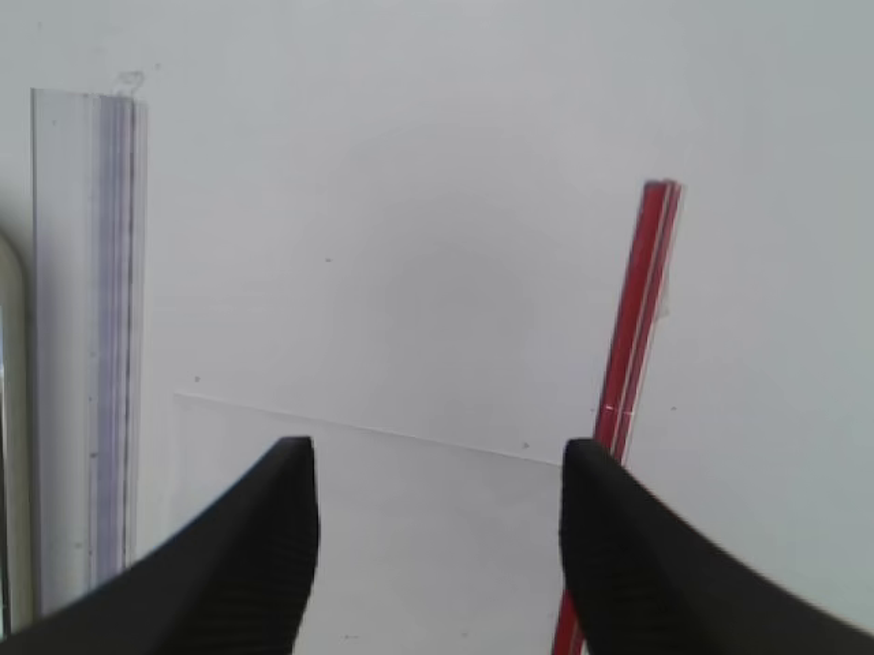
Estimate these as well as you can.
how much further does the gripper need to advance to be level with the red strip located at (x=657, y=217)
4.0 inches
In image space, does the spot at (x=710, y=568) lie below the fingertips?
yes
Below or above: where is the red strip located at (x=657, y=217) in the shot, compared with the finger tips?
above
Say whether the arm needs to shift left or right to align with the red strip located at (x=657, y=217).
right
